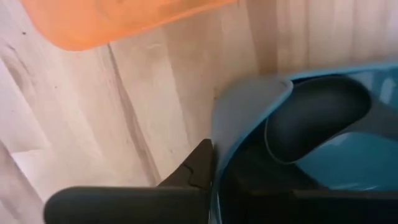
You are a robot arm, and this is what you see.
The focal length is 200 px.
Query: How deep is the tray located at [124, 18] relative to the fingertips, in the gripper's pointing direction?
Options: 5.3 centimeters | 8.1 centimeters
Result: 8.1 centimeters
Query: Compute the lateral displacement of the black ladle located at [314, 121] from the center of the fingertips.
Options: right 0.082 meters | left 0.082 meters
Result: right 0.082 meters
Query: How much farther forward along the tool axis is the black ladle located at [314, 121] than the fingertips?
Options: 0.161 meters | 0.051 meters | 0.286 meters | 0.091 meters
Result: 0.051 meters
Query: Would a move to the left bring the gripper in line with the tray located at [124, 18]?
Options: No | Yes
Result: Yes
